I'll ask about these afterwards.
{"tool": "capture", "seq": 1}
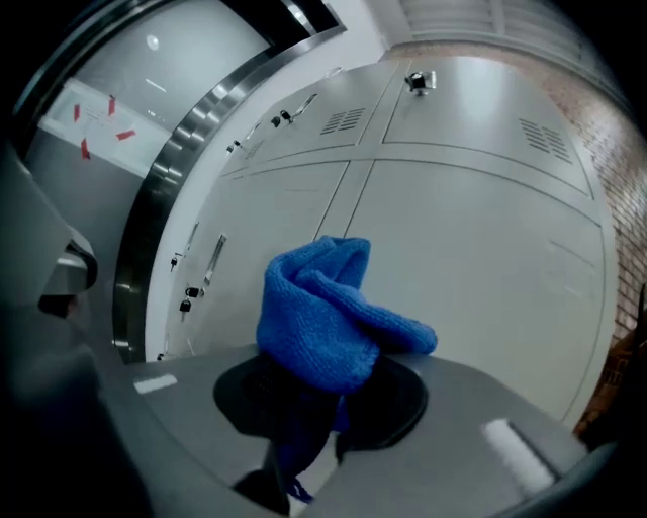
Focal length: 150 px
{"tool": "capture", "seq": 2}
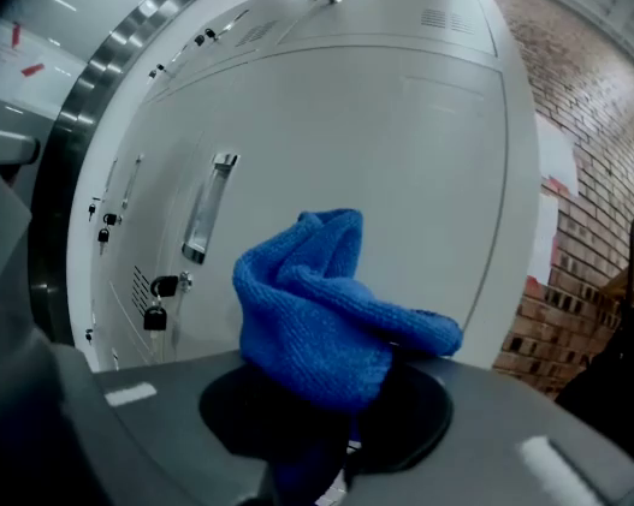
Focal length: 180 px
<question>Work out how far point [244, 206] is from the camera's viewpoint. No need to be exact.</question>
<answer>Looks like 14cm.</answer>
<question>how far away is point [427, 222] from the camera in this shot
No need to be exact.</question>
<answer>Looks like 9cm.</answer>
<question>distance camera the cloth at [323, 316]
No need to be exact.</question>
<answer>It's roughly 6cm from the lens.</answer>
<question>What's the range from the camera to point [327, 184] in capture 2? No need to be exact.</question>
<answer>The depth is 12cm.</answer>
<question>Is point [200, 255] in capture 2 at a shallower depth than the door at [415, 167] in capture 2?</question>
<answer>no</answer>
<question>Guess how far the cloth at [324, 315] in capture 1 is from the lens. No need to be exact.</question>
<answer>I'd say 6cm.</answer>
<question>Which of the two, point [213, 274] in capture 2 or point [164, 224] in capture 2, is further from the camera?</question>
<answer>Point [164, 224] in capture 2, it's more distant.</answer>
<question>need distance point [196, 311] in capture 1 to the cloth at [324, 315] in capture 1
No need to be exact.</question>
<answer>That's roughly 36cm.</answer>
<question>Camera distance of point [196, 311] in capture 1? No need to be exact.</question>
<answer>I'd say 27cm.</answer>
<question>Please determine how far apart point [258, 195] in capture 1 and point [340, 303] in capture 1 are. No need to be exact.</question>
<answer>26cm or so.</answer>
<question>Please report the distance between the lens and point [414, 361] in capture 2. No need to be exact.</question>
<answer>Depth: 6cm.</answer>
